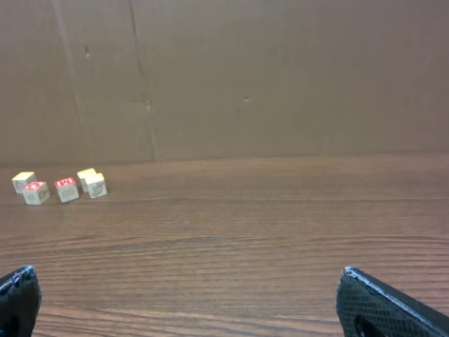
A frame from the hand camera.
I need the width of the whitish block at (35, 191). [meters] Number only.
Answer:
0.042
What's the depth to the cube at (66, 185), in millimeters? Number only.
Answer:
523
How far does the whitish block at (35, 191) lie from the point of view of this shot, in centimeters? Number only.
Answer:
52.5
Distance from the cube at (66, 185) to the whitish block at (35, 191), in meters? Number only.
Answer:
0.055
